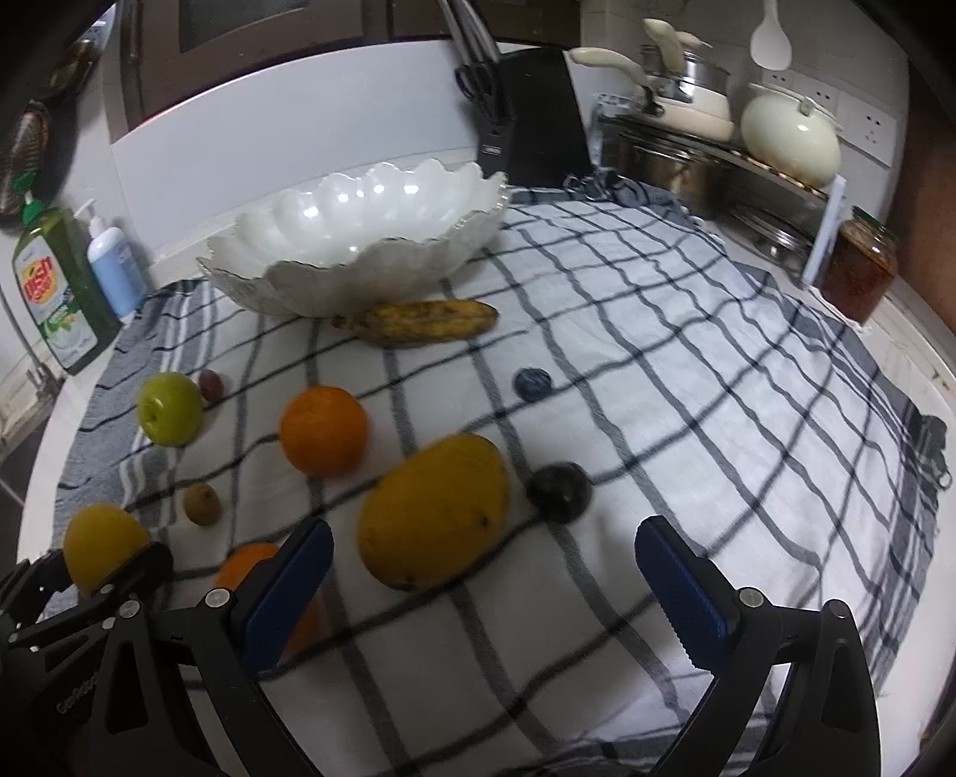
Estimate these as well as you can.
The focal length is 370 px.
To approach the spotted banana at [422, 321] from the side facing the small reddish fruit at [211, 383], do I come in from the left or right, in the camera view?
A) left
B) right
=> A
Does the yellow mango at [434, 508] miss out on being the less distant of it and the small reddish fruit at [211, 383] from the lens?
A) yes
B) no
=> B
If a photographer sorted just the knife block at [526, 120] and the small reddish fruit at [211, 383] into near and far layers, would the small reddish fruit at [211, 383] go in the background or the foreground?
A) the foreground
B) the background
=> A
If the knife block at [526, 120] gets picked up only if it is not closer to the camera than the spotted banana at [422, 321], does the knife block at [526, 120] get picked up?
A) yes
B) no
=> A
